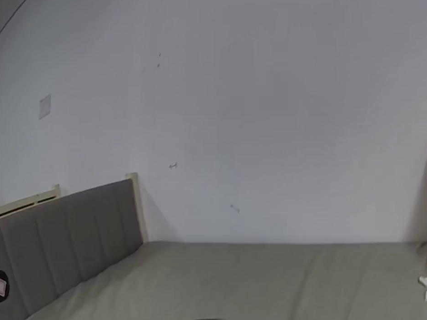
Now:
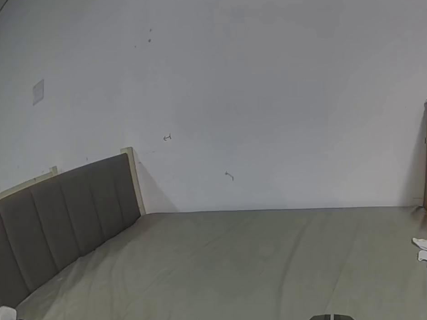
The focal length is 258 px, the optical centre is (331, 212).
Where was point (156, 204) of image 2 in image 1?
[160, 232]
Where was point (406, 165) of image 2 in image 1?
[411, 201]
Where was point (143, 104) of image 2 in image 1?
[150, 130]
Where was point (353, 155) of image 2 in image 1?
[359, 190]
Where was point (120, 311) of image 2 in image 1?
out of view
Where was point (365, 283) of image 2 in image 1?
out of view
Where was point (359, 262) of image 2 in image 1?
[367, 302]
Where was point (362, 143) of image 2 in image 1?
[368, 179]
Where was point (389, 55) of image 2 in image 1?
[397, 91]
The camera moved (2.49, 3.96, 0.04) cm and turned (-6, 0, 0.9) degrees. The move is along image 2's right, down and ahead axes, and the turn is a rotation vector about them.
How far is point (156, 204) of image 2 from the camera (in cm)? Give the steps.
In image 1: (160, 232)
Lens distortion: too large to triangulate
Depth ≈ 123.2 cm
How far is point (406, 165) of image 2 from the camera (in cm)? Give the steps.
In image 1: (411, 201)
Lens distortion: small
With the camera's turn undone = (411, 201) rotated by (6, 0, -0.9) degrees = (411, 172)
Parallax in y = 172 - 165 = 7 px, too small to triangulate
Depth ≈ 115.0 cm
